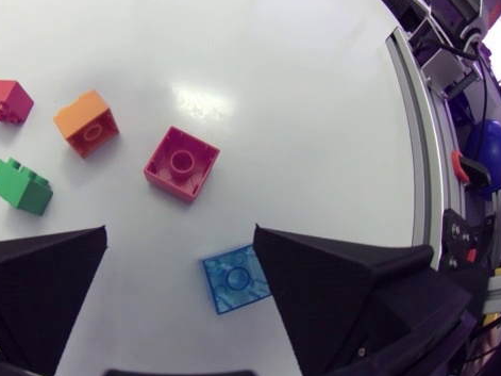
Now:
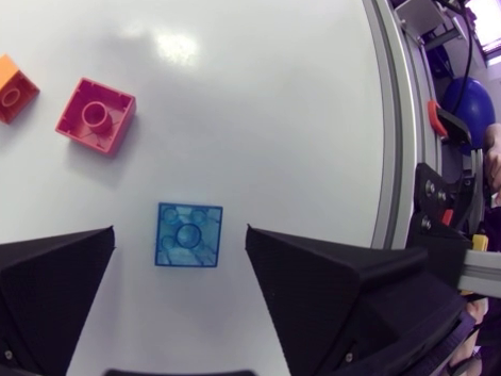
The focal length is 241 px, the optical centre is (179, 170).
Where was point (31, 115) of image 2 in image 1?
[108, 154]
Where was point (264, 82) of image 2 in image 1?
[318, 144]
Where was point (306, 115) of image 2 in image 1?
[352, 173]
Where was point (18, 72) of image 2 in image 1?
[107, 110]
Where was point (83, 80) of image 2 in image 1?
[172, 129]
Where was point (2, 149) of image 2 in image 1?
[74, 181]
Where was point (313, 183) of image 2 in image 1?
[357, 234]
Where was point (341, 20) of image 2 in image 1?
[377, 84]
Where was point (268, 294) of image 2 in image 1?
on the gripper
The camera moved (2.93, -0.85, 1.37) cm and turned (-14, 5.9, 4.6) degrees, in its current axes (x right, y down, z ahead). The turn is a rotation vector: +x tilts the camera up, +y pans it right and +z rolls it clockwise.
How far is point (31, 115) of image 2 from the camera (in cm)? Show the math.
Same point in image 1: (108, 154)
Lens distortion: too large to triangulate
Estimated depth ~ 12.9 cm
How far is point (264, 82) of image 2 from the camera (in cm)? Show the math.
Same point in image 1: (318, 144)
Lens distortion: too large to triangulate
Estimated depth ~ 15.0 cm
